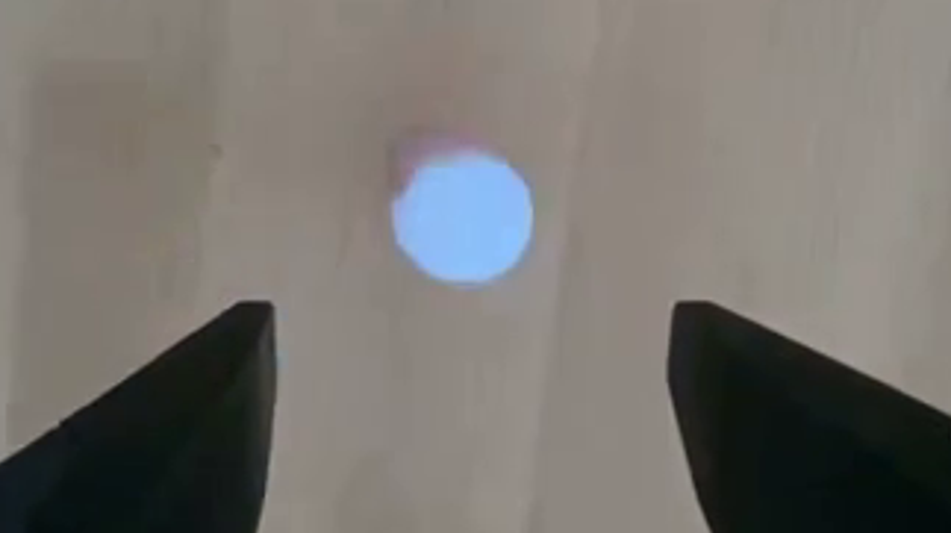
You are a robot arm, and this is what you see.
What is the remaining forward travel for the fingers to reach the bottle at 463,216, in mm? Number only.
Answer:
78
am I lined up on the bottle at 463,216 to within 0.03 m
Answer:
yes
